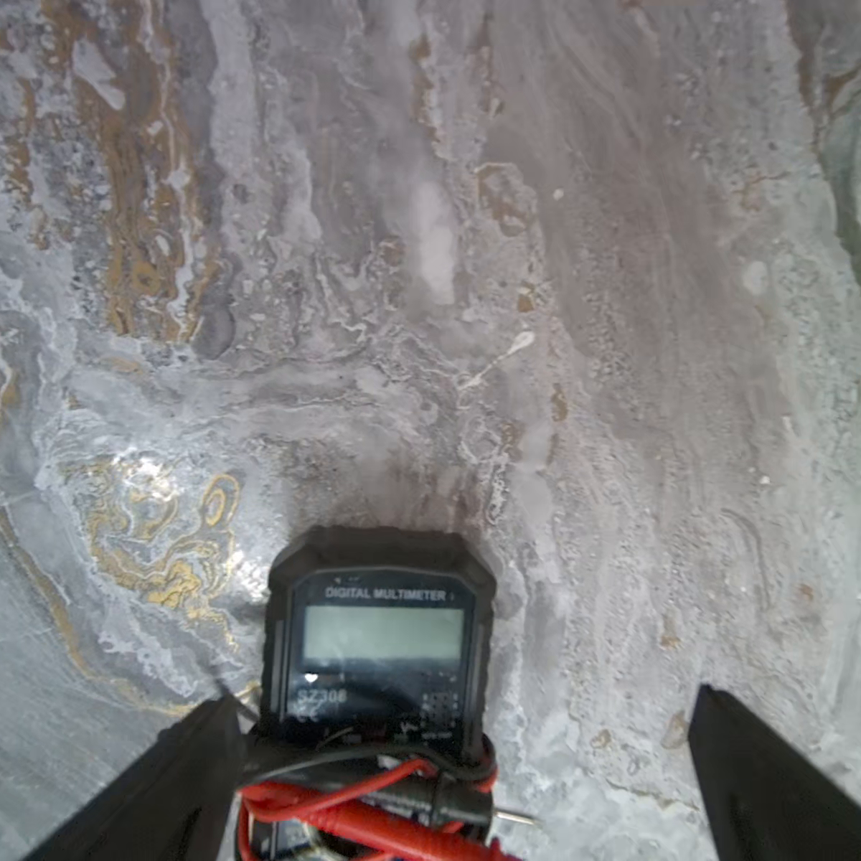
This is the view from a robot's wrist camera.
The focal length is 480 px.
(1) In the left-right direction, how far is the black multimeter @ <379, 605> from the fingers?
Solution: 1.0 inches to the left
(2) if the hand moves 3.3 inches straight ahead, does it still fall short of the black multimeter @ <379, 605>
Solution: nope
